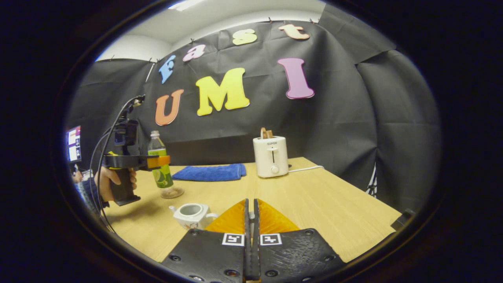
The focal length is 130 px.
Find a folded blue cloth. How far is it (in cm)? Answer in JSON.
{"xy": [210, 171], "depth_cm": 55.3}
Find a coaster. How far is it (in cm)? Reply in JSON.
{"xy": [173, 193], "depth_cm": 33.2}
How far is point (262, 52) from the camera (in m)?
0.639
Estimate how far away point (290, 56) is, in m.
0.590
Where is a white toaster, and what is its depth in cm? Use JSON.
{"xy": [270, 156], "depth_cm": 45.9}
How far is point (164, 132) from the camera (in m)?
0.786
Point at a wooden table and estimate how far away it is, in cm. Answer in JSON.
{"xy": [333, 204], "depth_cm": 21.1}
